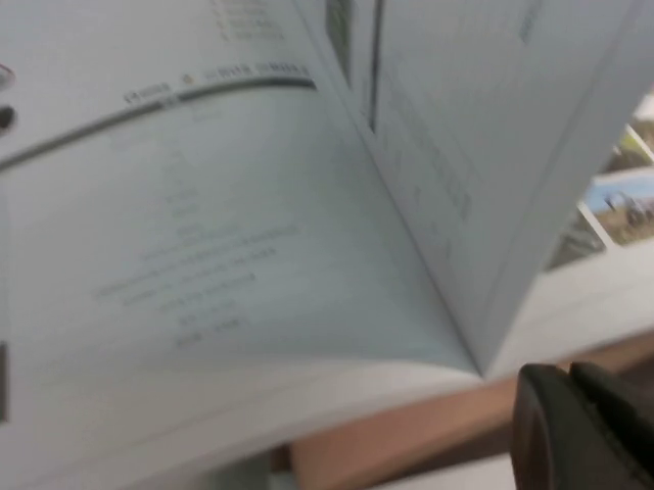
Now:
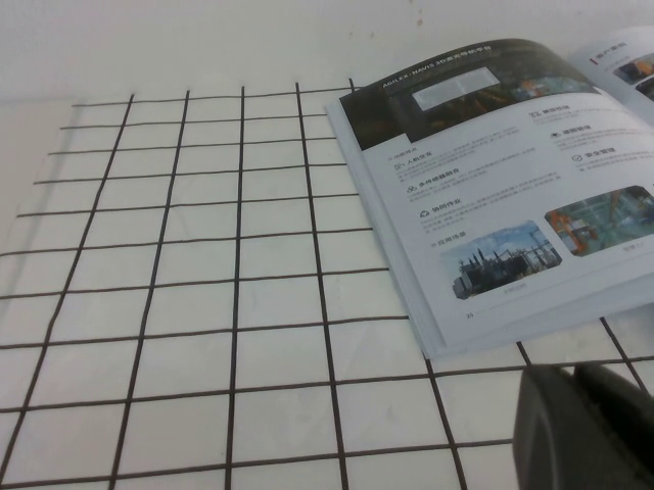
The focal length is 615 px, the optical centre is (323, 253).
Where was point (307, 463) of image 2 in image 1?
out of view
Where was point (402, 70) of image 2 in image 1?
out of view
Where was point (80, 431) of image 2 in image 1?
out of view
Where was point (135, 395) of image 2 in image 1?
out of view
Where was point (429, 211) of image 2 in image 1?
out of view
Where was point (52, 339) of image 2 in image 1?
out of view
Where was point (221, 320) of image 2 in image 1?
out of view
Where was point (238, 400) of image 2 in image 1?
out of view
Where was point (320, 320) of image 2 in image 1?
out of view
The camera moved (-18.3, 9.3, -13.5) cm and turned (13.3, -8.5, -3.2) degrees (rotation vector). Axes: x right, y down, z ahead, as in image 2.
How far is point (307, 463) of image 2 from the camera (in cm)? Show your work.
Same point in image 1: out of view, so can't triangulate
Depth ≈ 27.3 cm
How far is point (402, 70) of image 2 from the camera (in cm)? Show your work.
Same point in image 1: out of view, so can't triangulate
Depth ≈ 56.7 cm
